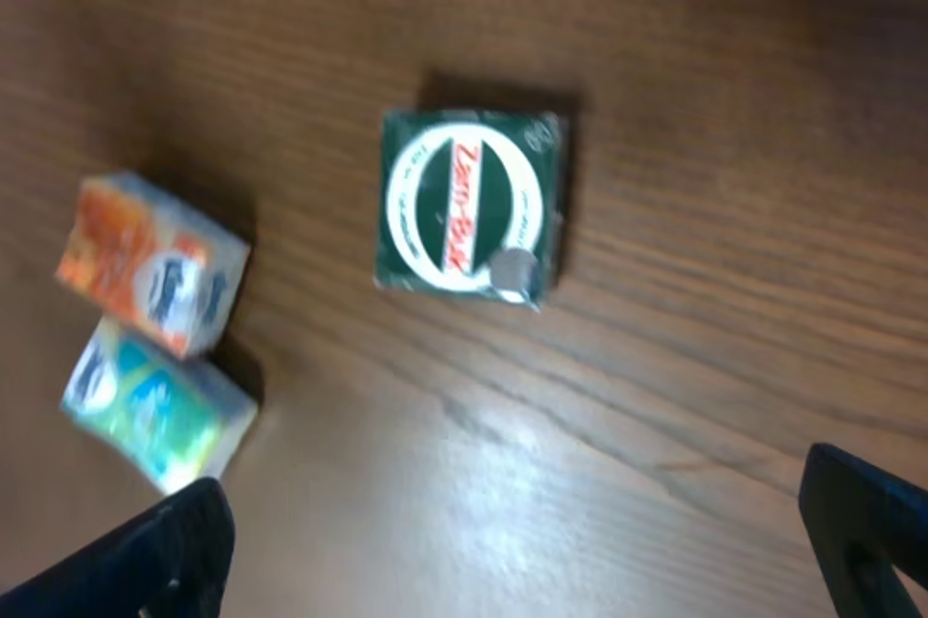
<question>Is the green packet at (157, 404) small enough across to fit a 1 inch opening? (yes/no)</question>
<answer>No.</answer>
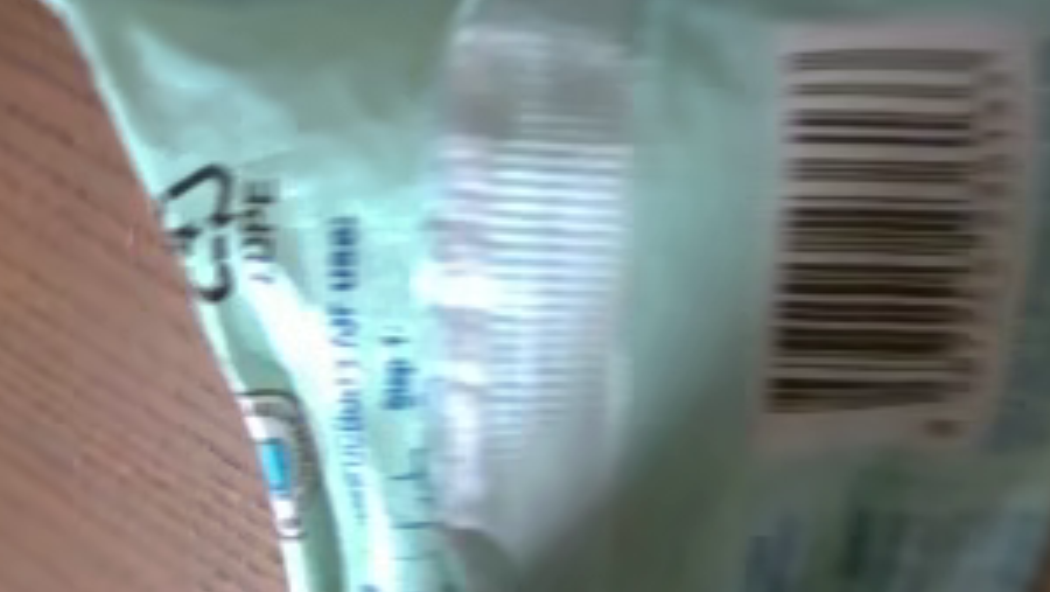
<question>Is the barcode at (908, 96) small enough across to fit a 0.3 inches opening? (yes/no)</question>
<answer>No.</answer>
